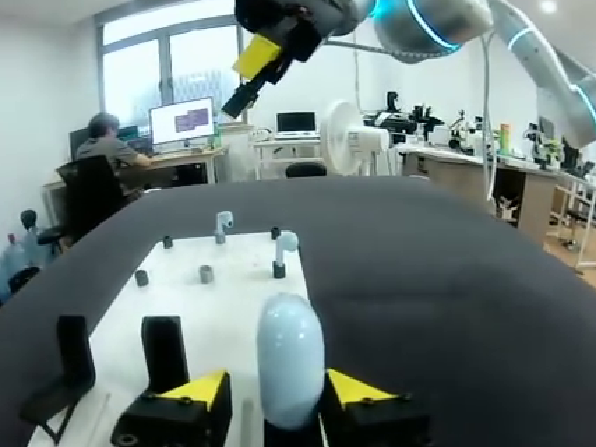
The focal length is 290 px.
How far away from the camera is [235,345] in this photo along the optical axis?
158 millimetres

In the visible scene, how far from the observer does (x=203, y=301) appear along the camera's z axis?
0.203 metres

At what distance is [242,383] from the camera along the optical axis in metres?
0.131

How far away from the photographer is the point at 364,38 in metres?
2.352

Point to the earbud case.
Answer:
(288, 355)

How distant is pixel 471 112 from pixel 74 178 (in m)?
3.414

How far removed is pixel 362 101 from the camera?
101.20 inches

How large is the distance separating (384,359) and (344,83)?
9.120 ft

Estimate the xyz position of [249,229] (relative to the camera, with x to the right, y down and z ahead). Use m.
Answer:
(-0.059, 0.007, 0.355)

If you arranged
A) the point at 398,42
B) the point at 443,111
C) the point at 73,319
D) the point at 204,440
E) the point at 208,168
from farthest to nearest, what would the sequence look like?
the point at 443,111 → the point at 208,168 → the point at 398,42 → the point at 73,319 → the point at 204,440

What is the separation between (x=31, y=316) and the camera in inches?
7.03

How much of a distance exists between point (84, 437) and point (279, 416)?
0.102 m

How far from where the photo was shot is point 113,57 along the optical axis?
2.356 metres

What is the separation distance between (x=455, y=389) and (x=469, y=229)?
0.282m

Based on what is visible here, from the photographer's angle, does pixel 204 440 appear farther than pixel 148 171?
No

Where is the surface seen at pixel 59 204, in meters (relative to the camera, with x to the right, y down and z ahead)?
(-2.058, -0.244, 1.940)

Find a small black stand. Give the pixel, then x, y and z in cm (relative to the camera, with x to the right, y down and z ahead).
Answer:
(292, 440), at (-0.1, 7.1, 7.7)

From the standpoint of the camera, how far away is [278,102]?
2583 mm

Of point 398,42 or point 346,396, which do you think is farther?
point 398,42
